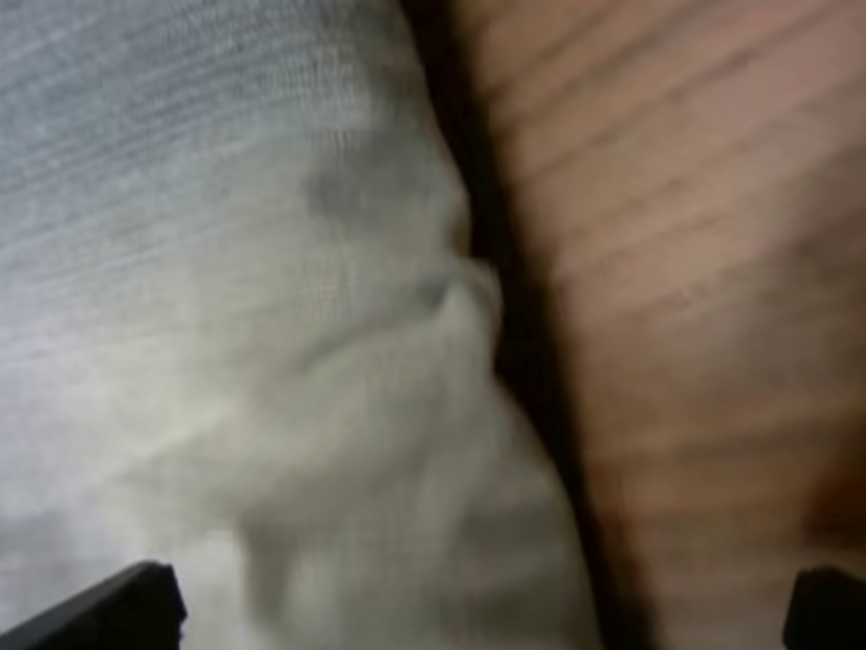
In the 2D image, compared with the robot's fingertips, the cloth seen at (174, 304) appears higher.
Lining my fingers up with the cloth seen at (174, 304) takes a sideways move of 6 cm left.
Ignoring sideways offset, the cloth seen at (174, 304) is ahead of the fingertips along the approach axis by 4 cm.
